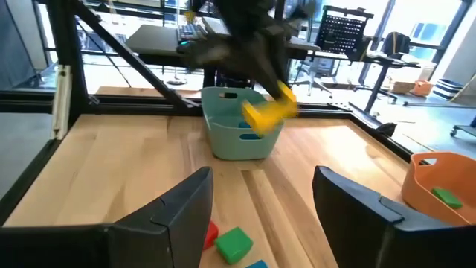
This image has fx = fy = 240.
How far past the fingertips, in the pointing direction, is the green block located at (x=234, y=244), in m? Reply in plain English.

The green block located at (x=234, y=244) lies ahead of the gripper tips, along the gripper axis, by 0.128m.

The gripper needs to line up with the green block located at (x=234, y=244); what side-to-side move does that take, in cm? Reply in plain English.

The lateral shift required before the jaws line up with the green block located at (x=234, y=244) is 2.0cm to the left.

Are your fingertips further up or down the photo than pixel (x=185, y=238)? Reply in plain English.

In the photo, the fingertips appear further up.

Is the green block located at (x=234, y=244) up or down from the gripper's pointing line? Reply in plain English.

In gripper coordinates, the vertical direction toward the green block located at (x=234, y=244) is down.

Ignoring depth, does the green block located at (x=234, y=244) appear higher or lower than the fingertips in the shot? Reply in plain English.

In the shot, the green block located at (x=234, y=244) appears lower than the fingertips.

